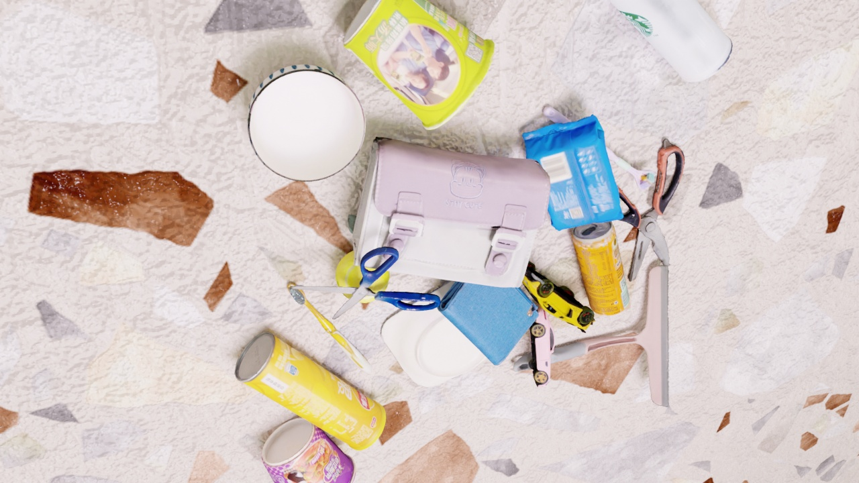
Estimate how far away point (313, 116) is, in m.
0.60
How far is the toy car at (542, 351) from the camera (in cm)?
88.9
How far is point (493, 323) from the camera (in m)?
0.80
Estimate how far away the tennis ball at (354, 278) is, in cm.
74.8
